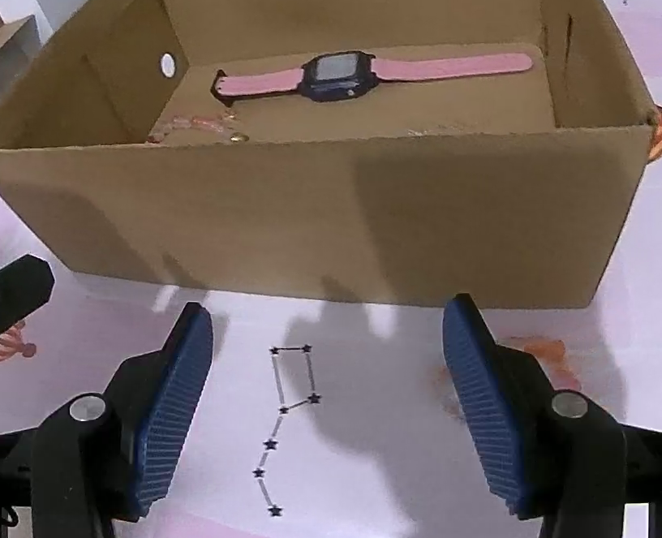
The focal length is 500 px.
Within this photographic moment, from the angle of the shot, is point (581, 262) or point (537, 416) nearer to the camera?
point (537, 416)

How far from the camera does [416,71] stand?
318 millimetres

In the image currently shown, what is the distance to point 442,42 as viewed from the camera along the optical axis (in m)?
0.33

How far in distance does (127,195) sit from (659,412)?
0.24m

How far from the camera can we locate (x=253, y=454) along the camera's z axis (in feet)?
0.70

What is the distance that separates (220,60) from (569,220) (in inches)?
12.91

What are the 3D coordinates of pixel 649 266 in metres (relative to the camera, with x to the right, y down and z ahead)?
(0.157, 0.005, 0.211)

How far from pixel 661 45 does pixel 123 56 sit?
0.40 meters

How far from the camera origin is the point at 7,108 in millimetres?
224

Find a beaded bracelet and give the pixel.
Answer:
[186,120]

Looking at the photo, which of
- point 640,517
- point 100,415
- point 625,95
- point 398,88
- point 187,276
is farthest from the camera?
point 398,88

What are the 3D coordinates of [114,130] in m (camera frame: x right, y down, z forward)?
(-0.152, -0.093, 0.317)

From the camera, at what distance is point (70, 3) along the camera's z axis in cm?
112.1

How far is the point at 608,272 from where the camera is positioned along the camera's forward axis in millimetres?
216

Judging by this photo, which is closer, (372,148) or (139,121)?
(372,148)

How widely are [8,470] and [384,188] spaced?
0.431ft

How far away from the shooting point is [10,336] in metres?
0.28

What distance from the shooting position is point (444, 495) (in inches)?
7.37
